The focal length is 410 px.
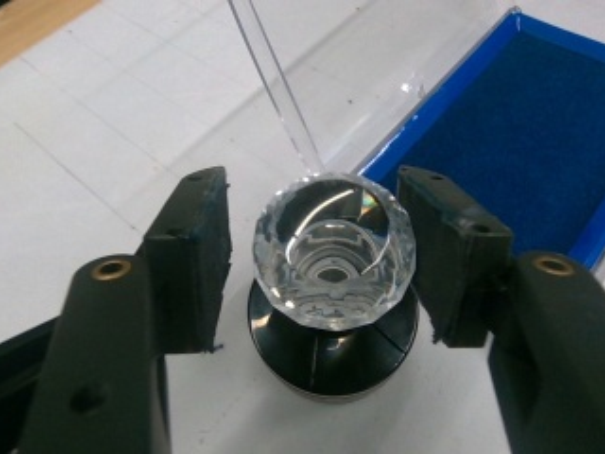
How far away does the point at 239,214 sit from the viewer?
172 mm

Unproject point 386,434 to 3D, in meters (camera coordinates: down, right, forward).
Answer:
(0.065, 0.026, 0.128)

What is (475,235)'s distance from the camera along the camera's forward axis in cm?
7.8

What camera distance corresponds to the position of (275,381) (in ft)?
0.455

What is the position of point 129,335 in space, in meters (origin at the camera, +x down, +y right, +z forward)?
(0.016, -0.026, 0.060)

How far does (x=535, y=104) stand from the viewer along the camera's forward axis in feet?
0.557

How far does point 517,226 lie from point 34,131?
8.92 inches

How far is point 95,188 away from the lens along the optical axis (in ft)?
0.607

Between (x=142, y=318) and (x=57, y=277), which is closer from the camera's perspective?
(x=142, y=318)

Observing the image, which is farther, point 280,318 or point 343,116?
point 343,116

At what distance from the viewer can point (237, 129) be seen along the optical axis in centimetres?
19.6

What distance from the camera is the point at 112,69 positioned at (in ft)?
0.739

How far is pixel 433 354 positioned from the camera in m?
0.139

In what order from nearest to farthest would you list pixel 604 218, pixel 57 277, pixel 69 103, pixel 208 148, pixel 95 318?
pixel 95 318
pixel 604 218
pixel 57 277
pixel 208 148
pixel 69 103

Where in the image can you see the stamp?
[333, 260]

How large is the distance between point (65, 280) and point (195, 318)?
0.108 m

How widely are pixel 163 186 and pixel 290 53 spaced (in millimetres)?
100

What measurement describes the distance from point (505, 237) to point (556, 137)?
0.359 feet
